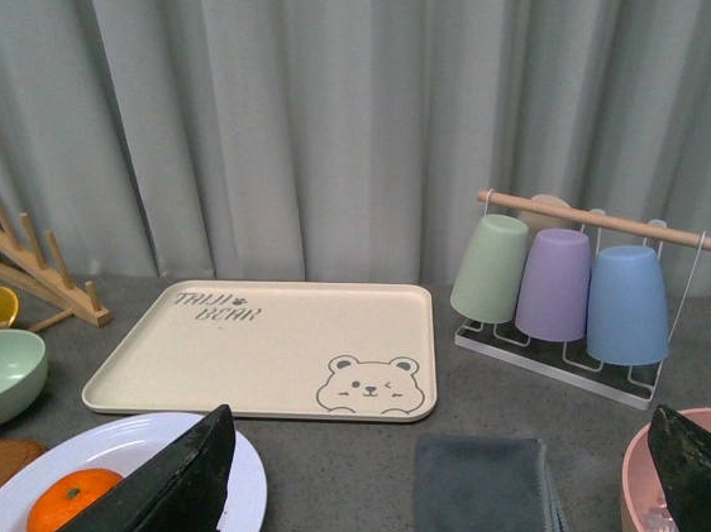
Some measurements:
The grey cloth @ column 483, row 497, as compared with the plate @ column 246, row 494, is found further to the right in the image.
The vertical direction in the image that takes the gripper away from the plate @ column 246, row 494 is up.
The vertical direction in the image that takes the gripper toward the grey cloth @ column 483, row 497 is down.
